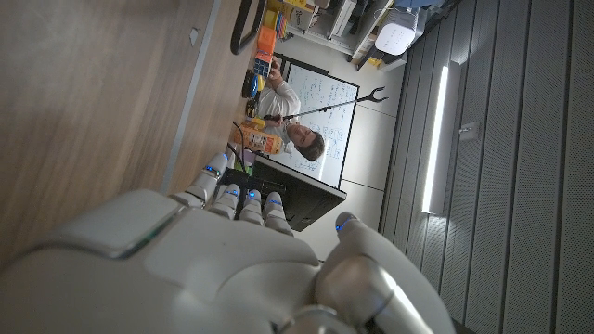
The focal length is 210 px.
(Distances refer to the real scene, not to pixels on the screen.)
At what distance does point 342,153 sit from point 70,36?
210.2 centimetres

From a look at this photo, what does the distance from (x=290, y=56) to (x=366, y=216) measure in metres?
1.918

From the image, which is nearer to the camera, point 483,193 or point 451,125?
point 483,193

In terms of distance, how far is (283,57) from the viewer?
2126 mm

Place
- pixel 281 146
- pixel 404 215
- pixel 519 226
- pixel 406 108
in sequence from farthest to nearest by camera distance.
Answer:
1. pixel 406 108
2. pixel 404 215
3. pixel 519 226
4. pixel 281 146

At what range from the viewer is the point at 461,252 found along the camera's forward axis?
55.78 inches

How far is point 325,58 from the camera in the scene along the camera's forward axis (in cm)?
242.9

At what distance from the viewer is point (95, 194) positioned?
0.483 ft

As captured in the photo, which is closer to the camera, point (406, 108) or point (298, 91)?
point (298, 91)

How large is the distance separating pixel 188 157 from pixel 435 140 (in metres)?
1.925

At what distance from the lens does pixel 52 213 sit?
0.393ft

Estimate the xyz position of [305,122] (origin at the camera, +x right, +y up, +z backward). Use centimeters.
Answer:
(13.1, 46.3, -209.3)

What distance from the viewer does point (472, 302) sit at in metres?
1.285

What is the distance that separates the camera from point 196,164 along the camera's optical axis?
1.122 feet

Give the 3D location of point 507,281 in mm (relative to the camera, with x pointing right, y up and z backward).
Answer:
(1191, -563, -1144)

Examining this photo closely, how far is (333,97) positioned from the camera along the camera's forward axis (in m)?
2.142

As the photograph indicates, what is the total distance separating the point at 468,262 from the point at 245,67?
5.657ft

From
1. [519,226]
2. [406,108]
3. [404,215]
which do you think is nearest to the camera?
[519,226]

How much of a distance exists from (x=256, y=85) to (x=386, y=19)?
1612 millimetres

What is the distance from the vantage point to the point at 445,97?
170.3 cm

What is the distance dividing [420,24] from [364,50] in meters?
0.557

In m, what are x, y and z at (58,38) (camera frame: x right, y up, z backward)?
(-0.115, 0.061, -0.101)

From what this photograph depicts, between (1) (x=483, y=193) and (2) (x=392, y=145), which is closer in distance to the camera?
(1) (x=483, y=193)
